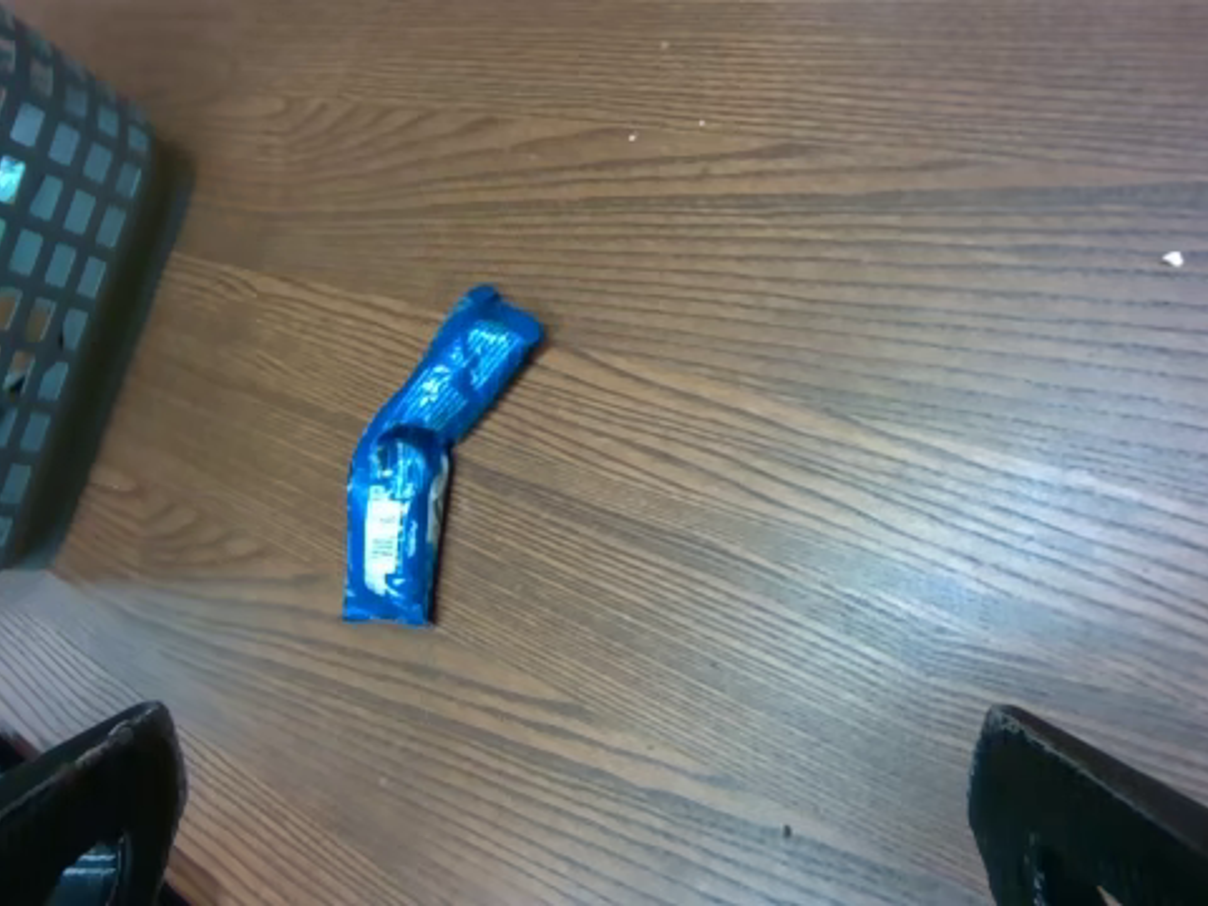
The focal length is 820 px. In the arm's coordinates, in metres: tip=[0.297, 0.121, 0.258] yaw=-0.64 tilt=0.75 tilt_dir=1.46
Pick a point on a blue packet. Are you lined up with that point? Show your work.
Blue packet: at (486, 338)
Going straight down, the gripper lands at: (856, 657)
Offset right in the image ≈ -0.166 m
Offset up in the image ≈ 0.154 m
Image right, in the arm's axes = (cos(yaw), sin(yaw)) = (cos(-0.64), sin(-0.64)) = (0.802, -0.597)
Image up, in the arm's axes = (-sin(yaw), cos(yaw)) = (0.597, 0.802)
Move = offset right × image right + offset up × image up = -0.166 × (0.802, -0.597) + 0.154 × (0.597, 0.802) = (-0.041, 0.223) m
Goal = tip + move = (0.297, 0.121) + (-0.041, 0.223) = (0.256, 0.344) m
Length of the move = √((-0.041)² + 0.223²) = 0.227 m
Lined up (within 0.02 m)? 0.227 ≥ 0.02, so no
